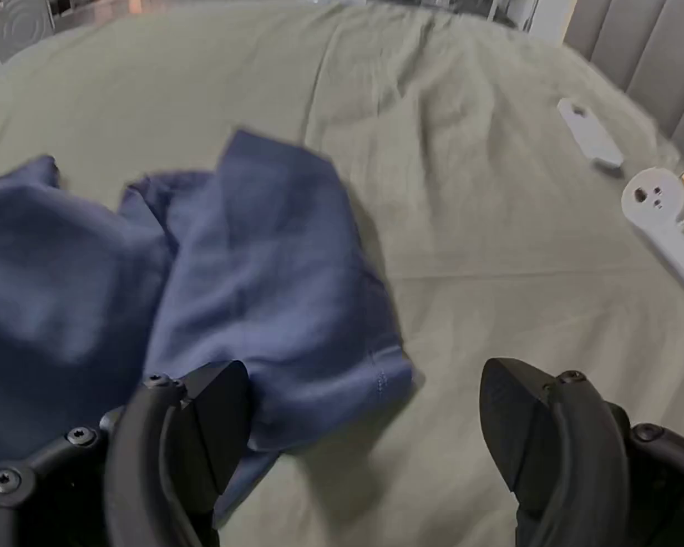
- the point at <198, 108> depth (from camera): 252mm.
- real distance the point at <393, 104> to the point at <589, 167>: 221mm.
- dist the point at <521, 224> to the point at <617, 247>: 100mm.
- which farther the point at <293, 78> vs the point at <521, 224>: The point at <293, 78>.
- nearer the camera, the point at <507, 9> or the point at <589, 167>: The point at <589, 167>.
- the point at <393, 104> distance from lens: 271mm.
